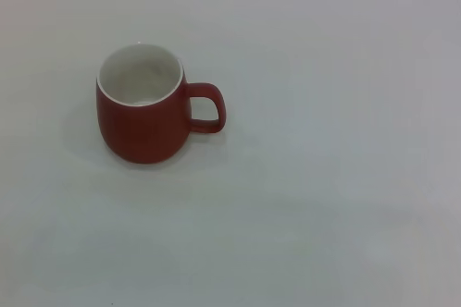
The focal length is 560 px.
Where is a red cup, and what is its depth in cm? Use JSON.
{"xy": [144, 92], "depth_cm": 58.1}
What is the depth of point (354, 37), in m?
0.639
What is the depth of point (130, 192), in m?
0.552
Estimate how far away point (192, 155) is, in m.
0.570
